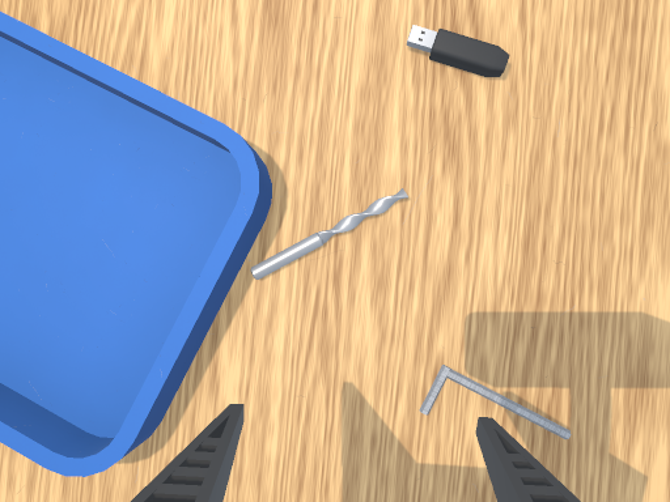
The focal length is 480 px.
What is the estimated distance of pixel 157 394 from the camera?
0.671ft

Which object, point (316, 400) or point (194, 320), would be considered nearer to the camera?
point (194, 320)

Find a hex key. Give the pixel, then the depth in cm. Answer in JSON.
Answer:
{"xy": [491, 396], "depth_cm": 21.9}

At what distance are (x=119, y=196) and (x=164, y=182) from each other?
2.3cm

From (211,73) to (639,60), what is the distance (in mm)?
203

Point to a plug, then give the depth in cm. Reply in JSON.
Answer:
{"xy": [459, 51], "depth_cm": 21.8}

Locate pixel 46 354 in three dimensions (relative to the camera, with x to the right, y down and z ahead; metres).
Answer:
(-0.140, 0.051, 0.234)

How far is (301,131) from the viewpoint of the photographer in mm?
233

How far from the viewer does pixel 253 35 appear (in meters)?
0.237

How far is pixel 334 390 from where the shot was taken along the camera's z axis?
22.7cm

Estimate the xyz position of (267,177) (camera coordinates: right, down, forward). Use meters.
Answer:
(-0.032, -0.035, 0.225)

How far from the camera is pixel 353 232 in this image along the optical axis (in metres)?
0.230

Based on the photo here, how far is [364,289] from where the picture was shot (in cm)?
22.8

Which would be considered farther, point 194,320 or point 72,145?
point 72,145

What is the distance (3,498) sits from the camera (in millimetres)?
236

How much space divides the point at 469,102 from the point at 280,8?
103 mm

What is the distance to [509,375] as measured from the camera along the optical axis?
0.730ft

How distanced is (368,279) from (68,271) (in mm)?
146
